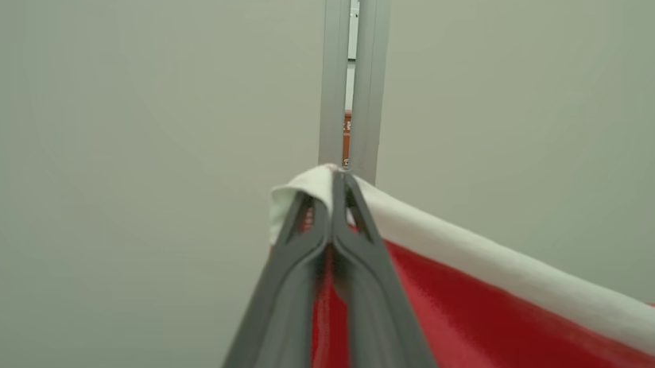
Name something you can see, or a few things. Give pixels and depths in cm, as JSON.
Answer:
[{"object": "slim metal post", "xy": [373, 25], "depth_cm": 46.3}]

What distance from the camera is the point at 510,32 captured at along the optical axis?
1.656ft

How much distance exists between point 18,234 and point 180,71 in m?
0.26

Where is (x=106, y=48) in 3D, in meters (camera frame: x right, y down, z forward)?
(-0.242, -0.148, 0.405)

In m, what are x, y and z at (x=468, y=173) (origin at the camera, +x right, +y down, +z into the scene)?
(0.190, -0.015, 0.532)

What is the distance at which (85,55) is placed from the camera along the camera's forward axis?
40.2 cm

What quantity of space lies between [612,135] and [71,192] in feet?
2.39

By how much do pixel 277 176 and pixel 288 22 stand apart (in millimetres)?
183

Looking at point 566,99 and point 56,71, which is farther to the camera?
point 566,99

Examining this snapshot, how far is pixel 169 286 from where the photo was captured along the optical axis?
47.6cm

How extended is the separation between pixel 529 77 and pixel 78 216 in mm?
594

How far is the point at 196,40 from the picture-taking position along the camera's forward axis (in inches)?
16.71

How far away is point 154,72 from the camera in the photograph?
422mm

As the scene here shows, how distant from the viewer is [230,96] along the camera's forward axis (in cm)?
44.6

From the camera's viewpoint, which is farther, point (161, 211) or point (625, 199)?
point (625, 199)

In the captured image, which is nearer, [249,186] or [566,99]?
[249,186]

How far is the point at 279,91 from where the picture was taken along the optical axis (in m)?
0.46

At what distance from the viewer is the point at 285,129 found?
46.9 cm
